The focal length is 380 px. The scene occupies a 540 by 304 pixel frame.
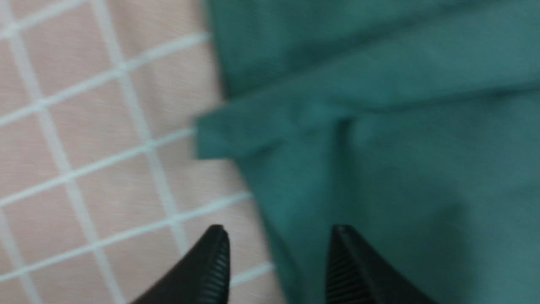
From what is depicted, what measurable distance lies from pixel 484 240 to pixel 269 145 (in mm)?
102

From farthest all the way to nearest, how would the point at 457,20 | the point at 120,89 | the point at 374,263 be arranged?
the point at 120,89 > the point at 457,20 > the point at 374,263

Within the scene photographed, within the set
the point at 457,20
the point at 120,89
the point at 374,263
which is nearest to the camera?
the point at 374,263

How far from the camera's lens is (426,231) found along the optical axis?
0.168 m

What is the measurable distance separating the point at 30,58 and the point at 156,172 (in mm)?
80

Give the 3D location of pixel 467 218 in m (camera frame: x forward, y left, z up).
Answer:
(0.165, -0.084, -0.027)

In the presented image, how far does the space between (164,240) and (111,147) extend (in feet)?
0.169

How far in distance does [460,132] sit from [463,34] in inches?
1.55

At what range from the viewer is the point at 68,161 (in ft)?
0.609

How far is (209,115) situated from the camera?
0.170 metres

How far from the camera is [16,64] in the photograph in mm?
181

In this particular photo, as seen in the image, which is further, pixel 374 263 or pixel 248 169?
pixel 248 169

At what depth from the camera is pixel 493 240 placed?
0.166 meters

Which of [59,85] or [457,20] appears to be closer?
[457,20]

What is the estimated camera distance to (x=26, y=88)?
0.599 ft

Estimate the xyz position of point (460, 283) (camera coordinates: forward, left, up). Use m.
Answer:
(0.171, -0.084, -0.057)

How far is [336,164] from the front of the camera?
168 millimetres

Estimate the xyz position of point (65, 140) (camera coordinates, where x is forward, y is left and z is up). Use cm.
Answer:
(18.4, 9.9, 0.8)

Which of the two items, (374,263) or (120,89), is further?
(120,89)

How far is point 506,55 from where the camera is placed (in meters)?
0.151

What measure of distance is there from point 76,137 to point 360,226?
0.140 m

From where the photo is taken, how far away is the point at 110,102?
178mm
